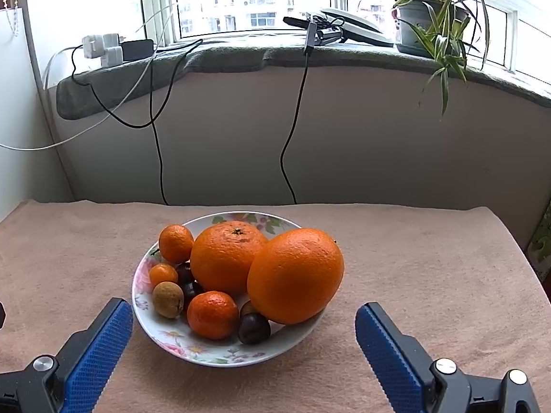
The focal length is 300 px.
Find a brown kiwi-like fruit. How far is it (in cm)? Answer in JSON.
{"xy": [166, 294], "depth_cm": 23.1}
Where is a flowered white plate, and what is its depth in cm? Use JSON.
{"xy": [174, 335], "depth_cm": 22.0}
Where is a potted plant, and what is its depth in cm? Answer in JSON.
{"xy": [435, 11], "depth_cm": 27.7}
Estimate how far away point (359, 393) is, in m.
0.183
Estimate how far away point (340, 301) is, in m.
0.258
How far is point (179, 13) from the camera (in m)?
1.019
